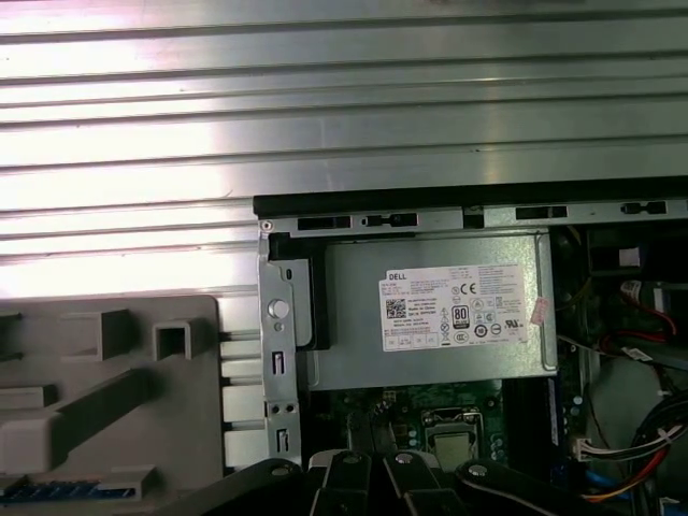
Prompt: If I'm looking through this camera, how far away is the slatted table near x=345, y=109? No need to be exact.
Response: around 15 in

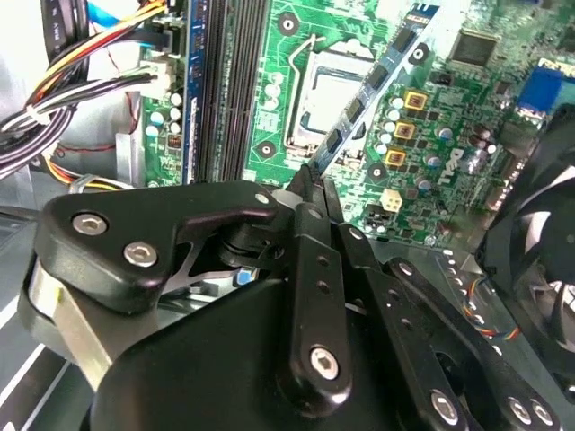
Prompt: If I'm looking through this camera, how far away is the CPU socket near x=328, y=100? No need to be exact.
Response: around 8 in

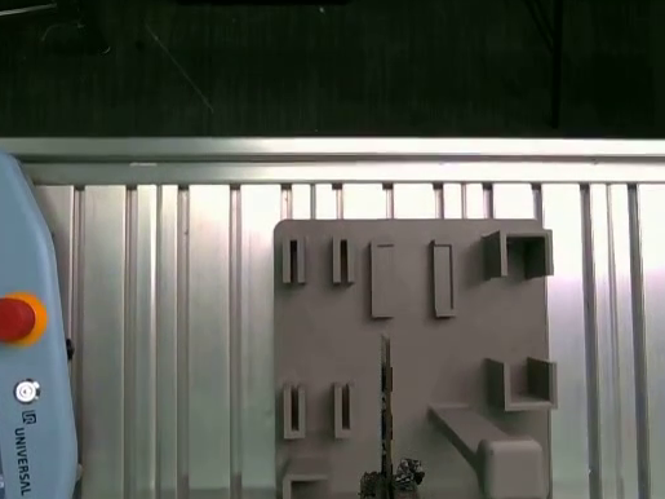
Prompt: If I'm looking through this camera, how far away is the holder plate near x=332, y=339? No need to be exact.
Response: around 15 in

